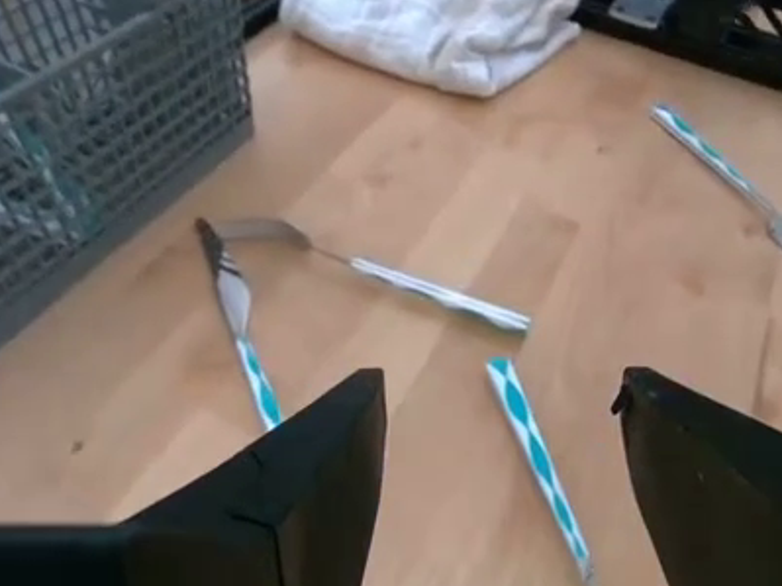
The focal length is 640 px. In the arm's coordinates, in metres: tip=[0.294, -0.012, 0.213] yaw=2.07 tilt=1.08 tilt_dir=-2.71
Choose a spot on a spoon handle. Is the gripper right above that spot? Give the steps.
Spoon handle: pixel (534, 451)
Where the gripper would land: below the image
Error right in the image ≈ 0.064 m
Error up in the image ≈ 0.101 m
Image right, in the arm's axes = (cos(yaw), sin(yaw)) = (cos(2.07), sin(2.07)) = (-0.479, 0.878)
Image up, in the arm's axes = (-sin(yaw), cos(yaw)) = (-0.878, -0.479)
Move = error right * image right + error up * image up = 0.064 * (-0.479, 0.878) + 0.101 * (-0.878, -0.479) = (-0.119, 0.008) m
Goal = tip + move = (0.294, -0.012) + (-0.119, 0.008) = (0.175, -0.004) m
Distance to move = sqrt((-0.119)^2 + 0.008^2) = 0.119 m
Lined up (within 0.02 m)? 0.119 >= 0.02, so no
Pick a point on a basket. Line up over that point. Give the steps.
Basket: pixel (8, 151)
Where the gripper would land: below the image
Error right in the image ≈ -0.211 m
Error up in the image ≈ 0.198 m
Image right, in the arm's axes = (cos(yaw), sin(yaw)) = (cos(2.07), sin(2.07)) = (-0.479, 0.878)
Image up, in the arm's axes = (-sin(yaw), cos(yaw)) = (-0.878, -0.479)
Move = error right * image right + error up * image up = -0.211 * (-0.479, 0.878) + 0.198 * (-0.878, -0.479) = (-0.073, -0.280) m
Goal = tip + move = (0.294, -0.012) + (-0.073, -0.280) = (0.221, -0.292) m
Distance to move = sqrt((-0.073)^2 + (-0.280)^2) = 0.289 m
Lined up before the move (within 0.02 m)? 0.289 >= 0.02, so no
